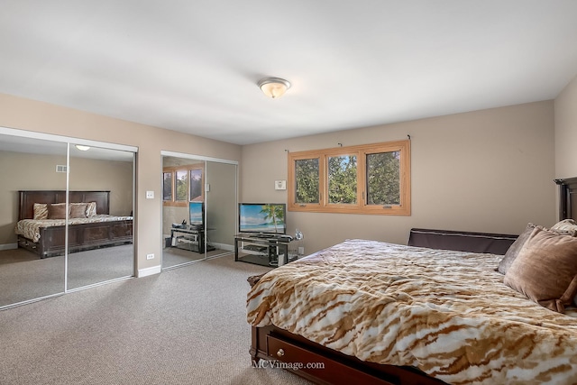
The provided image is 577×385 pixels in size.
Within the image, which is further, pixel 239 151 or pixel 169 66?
pixel 239 151

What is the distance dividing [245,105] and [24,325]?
129 inches

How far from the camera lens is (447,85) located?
8.89 feet

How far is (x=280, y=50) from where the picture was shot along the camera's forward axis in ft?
6.78

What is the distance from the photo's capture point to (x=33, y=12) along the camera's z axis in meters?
1.62

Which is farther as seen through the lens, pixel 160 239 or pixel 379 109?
pixel 160 239

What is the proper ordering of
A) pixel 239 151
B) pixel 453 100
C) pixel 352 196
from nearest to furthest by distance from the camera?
pixel 453 100
pixel 352 196
pixel 239 151

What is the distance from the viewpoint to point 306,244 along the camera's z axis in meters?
5.00

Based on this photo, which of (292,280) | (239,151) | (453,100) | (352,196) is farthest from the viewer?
(239,151)

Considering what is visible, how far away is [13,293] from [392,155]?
5460 millimetres

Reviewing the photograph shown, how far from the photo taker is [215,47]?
6.59 ft

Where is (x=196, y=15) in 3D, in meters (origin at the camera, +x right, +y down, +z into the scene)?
(-0.59, -1.14, 1.66)

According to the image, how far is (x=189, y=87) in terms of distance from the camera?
2766 mm

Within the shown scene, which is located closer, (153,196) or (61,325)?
(61,325)

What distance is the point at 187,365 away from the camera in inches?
77.0

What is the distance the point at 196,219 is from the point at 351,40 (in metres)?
4.22

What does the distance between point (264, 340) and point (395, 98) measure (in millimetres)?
2898

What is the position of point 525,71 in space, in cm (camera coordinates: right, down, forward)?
(221, -113, 241)

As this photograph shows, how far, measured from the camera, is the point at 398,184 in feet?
13.6

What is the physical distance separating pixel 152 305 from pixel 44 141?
2.45m

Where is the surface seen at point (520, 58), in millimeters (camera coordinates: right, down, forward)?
(1956, -1132, 2172)

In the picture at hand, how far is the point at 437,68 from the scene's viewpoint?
92.8 inches

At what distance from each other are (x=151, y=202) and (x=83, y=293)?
1503mm
